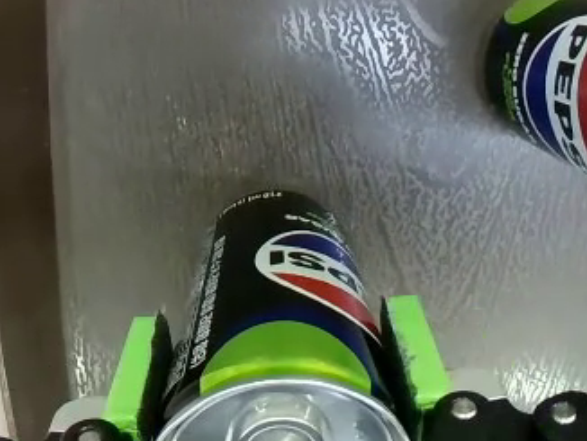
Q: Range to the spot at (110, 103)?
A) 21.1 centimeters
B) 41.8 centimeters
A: A) 21.1 centimeters
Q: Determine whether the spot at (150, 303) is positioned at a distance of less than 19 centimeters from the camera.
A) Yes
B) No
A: B) No
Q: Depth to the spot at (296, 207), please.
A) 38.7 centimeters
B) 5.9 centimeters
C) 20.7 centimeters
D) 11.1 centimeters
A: C) 20.7 centimeters
